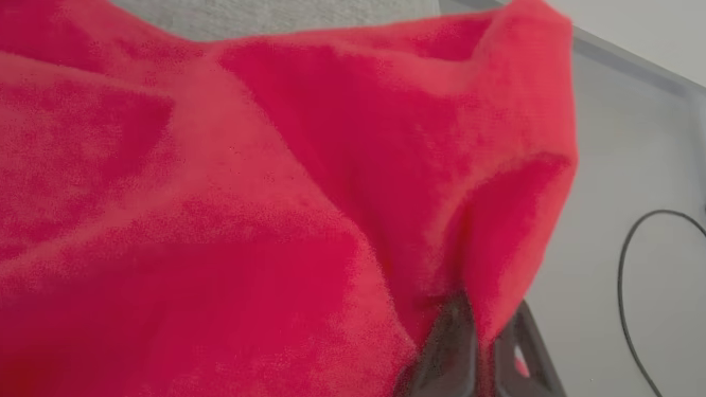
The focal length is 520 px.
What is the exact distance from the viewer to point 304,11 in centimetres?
22.8

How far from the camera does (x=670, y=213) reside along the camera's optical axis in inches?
30.34

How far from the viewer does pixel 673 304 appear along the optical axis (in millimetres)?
710

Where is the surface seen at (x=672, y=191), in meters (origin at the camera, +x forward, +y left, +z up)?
(0.786, -0.532, 0.014)

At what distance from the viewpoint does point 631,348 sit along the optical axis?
25.88 inches

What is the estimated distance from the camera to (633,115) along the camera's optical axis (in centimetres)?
80.5

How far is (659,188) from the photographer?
775mm

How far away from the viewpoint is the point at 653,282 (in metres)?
0.708

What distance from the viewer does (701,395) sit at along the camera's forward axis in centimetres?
67.9

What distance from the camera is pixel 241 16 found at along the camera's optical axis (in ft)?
0.708
